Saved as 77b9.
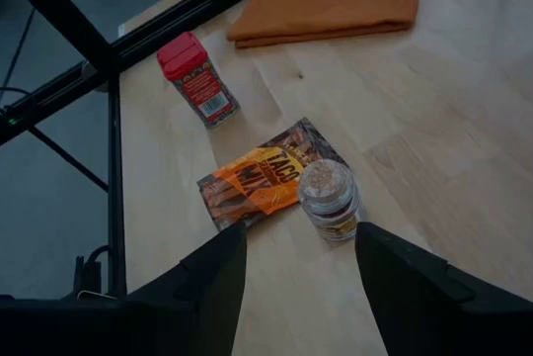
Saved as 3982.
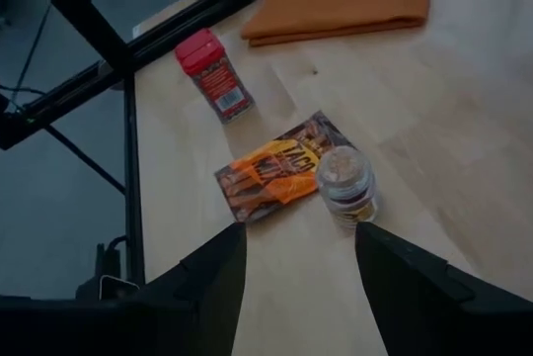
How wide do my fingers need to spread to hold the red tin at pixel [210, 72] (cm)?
4.4 cm

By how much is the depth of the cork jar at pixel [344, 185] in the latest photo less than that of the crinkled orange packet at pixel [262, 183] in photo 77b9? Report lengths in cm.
7.2 cm

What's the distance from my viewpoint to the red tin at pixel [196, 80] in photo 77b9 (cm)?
32.3 cm

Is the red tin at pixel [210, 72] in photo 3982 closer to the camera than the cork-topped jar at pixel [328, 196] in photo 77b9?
no

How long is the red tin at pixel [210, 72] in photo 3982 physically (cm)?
9.5 cm

